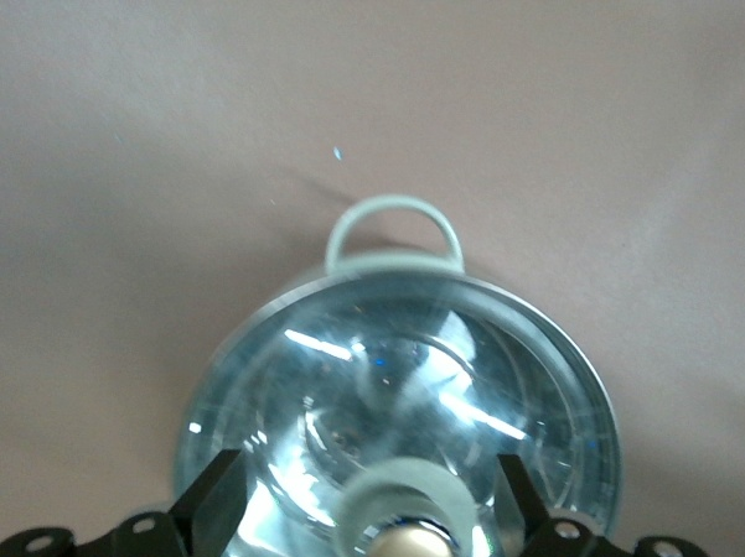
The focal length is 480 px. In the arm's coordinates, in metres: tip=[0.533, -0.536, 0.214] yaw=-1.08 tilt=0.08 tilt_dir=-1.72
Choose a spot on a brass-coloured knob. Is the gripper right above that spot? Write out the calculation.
Brass-coloured knob: pixel (405, 556)
Where the gripper would land: (369, 350)
Error right in the image ≈ 0.013 m
Error up in the image ≈ -0.047 m
Image right, in the arm's axes = (cos(yaw), sin(yaw)) = (cos(-1.08), sin(-1.08)) = (0.471, -0.882)
Image up, in the arm's axes = (-sin(yaw), cos(yaw)) = (0.882, 0.471)
Move = error right * image right + error up * image up = 0.013 * (0.471, -0.882) + (-0.047) * (0.882, 0.471) = (-0.035, -0.034) m
Target = tip + move = (0.533, -0.536) + (-0.035, -0.034) = (0.498, -0.570) m
Length of the move = sqrt((-0.035)^2 + (-0.034)^2) = 0.049 m
Lined up (within 0.02 m)? 0.049 >= 0.02, so no
